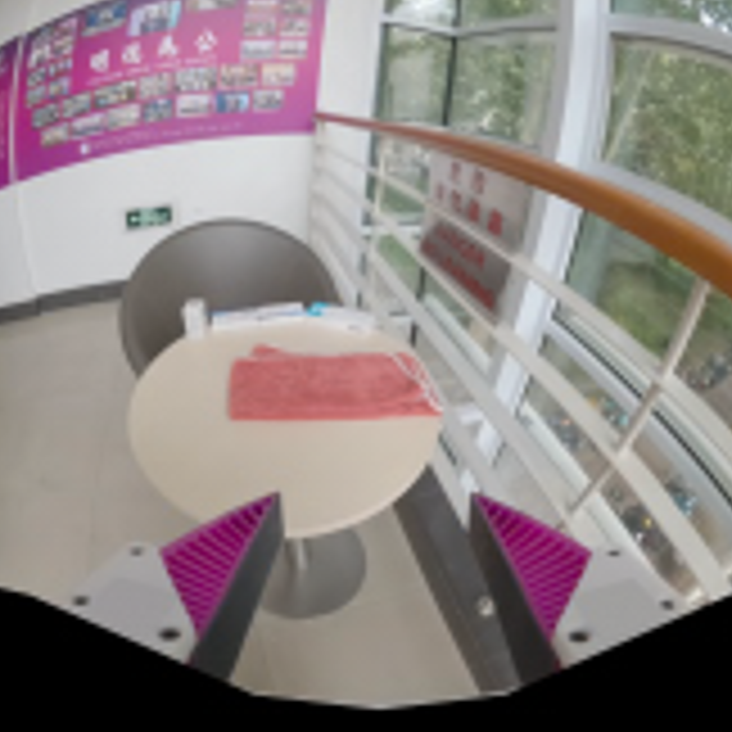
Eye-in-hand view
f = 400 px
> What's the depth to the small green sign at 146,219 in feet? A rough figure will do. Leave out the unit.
7
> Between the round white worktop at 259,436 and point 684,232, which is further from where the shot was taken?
round white worktop at 259,436
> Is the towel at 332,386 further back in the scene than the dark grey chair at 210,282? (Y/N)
N
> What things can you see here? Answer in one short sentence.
I can see a round table with a folded cloth on it, a chair, a railing, windows, a wall poster and two gripper fingers.
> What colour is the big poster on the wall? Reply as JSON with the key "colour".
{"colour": "purple"}
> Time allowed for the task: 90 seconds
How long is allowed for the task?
90 seconds
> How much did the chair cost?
The photo can't show what the chair cost, so I can't tell.
